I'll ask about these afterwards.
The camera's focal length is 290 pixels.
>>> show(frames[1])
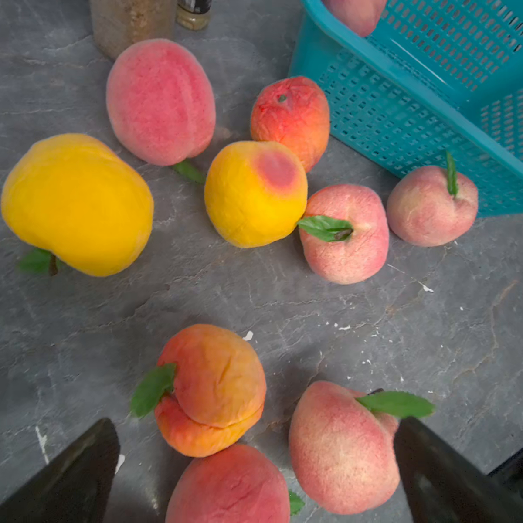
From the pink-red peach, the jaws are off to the right as seen in the photo.
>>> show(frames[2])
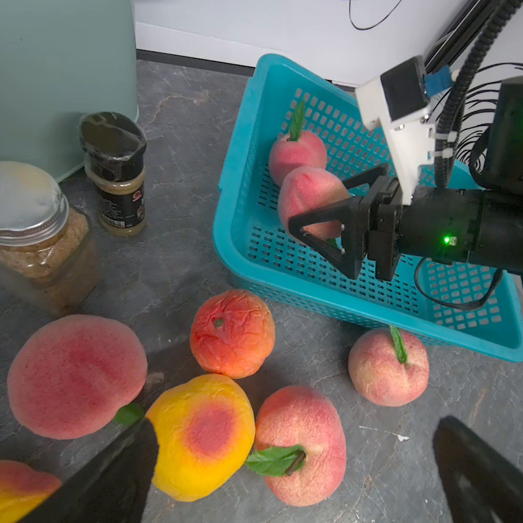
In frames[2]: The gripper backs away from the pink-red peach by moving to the left.
